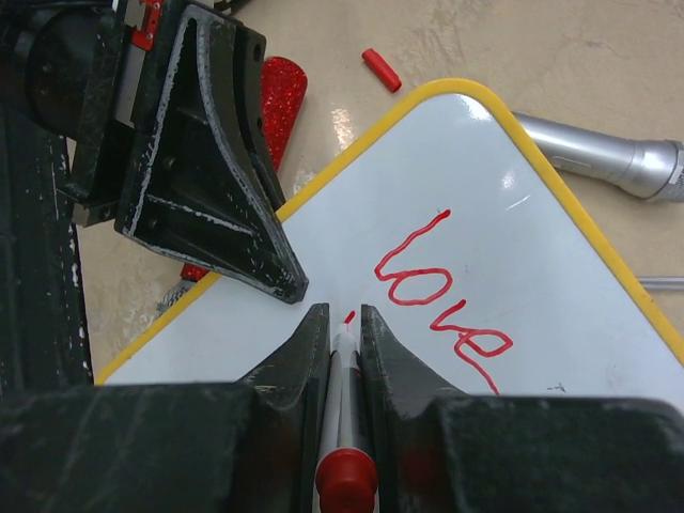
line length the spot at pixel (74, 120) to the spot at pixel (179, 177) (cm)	4.6
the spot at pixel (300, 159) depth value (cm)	34.1
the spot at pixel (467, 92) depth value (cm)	16.1
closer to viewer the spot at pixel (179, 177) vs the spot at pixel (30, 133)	spot at pixel (179, 177)
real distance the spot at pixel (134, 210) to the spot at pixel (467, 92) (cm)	14.4
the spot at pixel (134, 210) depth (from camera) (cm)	17.6
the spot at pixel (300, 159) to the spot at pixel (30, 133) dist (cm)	21.6
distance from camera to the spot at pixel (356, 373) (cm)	11.6
